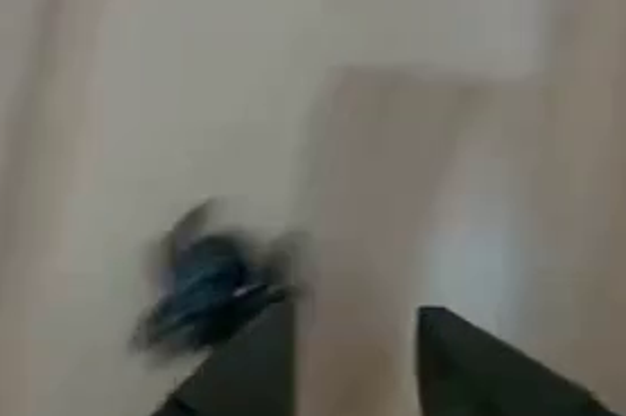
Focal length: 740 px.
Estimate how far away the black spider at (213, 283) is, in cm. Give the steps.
Physical size ≈ 2.4 cm
Edge pixels: (158, 270), (278, 300)
Size in pixels = sqrt((278 - 158)^2 + (300 - 270)^2) = 124 px
Depth = focal length * physical size / size in pixels = 740 * 2.4 / 124 = 14.3 cm
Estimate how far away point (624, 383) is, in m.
0.131
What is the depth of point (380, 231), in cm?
13.8
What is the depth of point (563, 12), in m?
0.145
